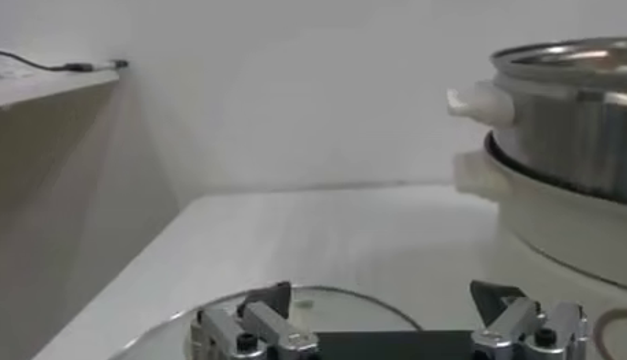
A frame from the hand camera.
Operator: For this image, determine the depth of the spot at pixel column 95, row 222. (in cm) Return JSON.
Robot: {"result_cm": 86.1}
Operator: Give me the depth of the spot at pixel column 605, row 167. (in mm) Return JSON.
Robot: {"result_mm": 243}
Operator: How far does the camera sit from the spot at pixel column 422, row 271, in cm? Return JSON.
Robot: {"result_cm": 47.5}
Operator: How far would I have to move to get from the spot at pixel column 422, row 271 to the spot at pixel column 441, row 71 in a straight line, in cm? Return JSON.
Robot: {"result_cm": 32.8}
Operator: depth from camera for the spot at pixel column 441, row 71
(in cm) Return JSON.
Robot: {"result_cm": 66.2}
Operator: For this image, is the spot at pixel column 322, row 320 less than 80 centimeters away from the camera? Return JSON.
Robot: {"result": true}
